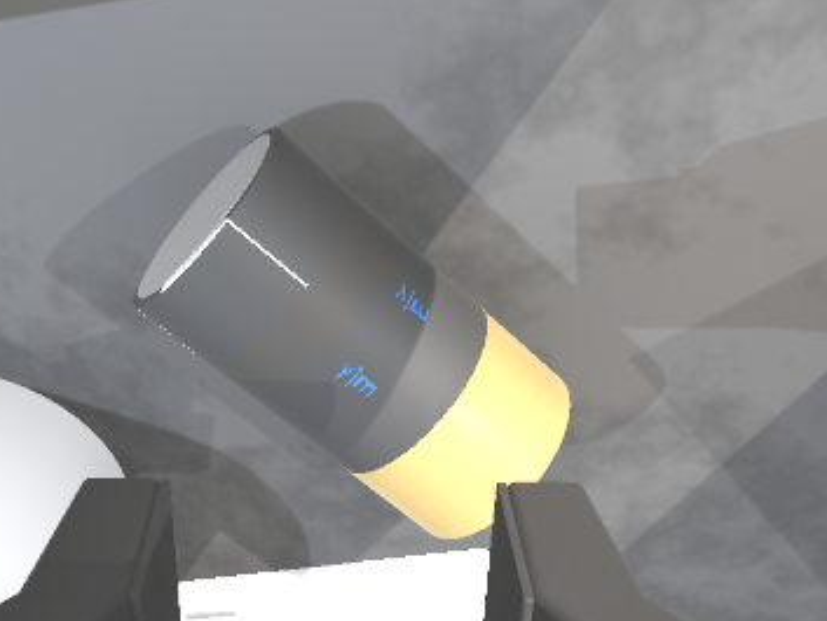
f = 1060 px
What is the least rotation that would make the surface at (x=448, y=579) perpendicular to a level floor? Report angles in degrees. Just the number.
0

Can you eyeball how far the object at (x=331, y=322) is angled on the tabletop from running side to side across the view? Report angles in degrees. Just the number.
44

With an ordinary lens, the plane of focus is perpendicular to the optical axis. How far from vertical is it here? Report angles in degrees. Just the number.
53

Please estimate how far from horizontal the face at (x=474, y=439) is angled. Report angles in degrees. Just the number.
35

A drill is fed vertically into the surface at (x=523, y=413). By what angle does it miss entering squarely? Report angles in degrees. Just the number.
63

